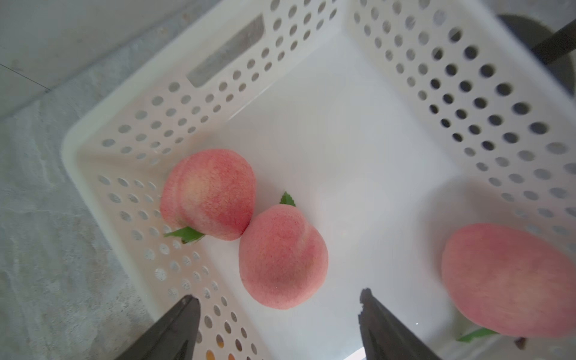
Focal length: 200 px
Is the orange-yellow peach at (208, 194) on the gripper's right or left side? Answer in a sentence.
The lateral correction needed for the orange-yellow peach at (208, 194) is to the left.

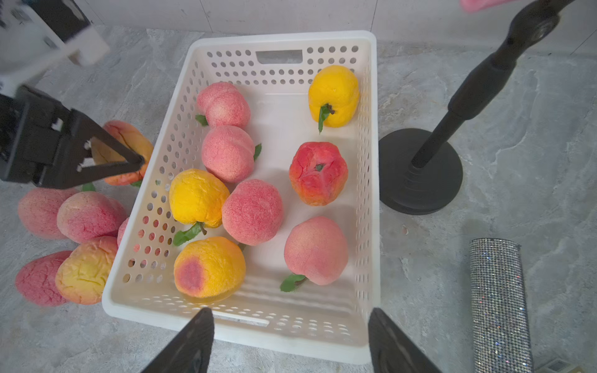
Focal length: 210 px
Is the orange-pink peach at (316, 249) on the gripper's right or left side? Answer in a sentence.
The lateral correction needed for the orange-pink peach at (316, 249) is to the right.

